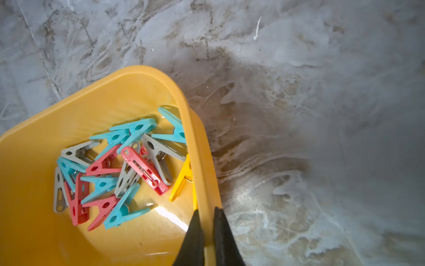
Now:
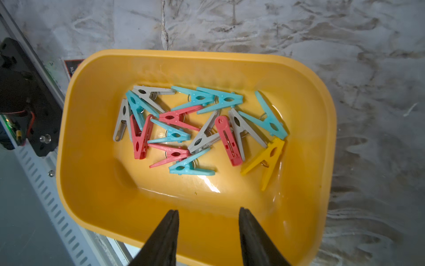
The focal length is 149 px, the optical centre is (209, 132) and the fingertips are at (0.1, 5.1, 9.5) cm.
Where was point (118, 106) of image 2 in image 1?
[53, 176]
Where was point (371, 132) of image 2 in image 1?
[234, 72]
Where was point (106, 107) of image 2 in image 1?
[44, 180]
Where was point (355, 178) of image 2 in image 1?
[240, 127]
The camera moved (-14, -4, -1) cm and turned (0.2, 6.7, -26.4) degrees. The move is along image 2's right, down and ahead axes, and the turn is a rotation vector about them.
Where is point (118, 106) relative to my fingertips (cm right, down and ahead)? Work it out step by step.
Match in image 1: (53, 176)
Lens distortion: small
Without the rotation = (53, 176) rotated by (-0.2, -6.7, 26.4) degrees = (7, 94)
Disparity in x = 7 - 118 = -111 px
Pixels from centre = 7 - 209 = -202 px
Depth = (focal length * move right - pixels from centre * move ahead) / disparity = (149 * (-14) - (-202) * (-1)) / (-111) = (-2086 - 202) / (-111) = -2288 / (-111) = 20.6 cm
Right of the camera ~ -12.6 cm
Down from the camera ~ -3.3 cm
From the fingertips = (right, down, depth) - fingertips = (-12.6, -3.3, 20.6) - (0.1, 5.1, 9.5) = (-12.7, -8.4, 11.1) cm
Would the fingertips close on that exact spot? no
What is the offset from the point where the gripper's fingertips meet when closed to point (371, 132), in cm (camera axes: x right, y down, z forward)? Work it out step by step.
Match in image 1: (234, 72)
Lens distortion: small
Without the rotation = (234, 72) rotated by (-0.2, -6.7, 26.4) degrees = (240, 87)
Disparity in x = 240 - 371 = -131 px
Pixels from centre = 240 - 209 = 31 px
Depth = (focal length * move right - pixels from centre * move ahead) / disparity = (149 * (-14) - 31 * (-1)) / (-131) = (-2086 - (-31)) / (-131) = -2055 / (-131) = 15.7 cm
Right of the camera = (x - centre x) * depth / focal length = (371 - 209) * 15.7 / 149 = 17.1 cm
Down from the camera = (y - centre y) * depth / focal length = (132 - 132) * 15.7 / 149 = 0.0 cm
From the fingertips = (right, down, depth) - fingertips = (17.1, 0.0, 15.7) - (0.1, 5.1, 9.5) = (17.0, -5.1, 6.2) cm
Would the fingertips close on that exact spot? no
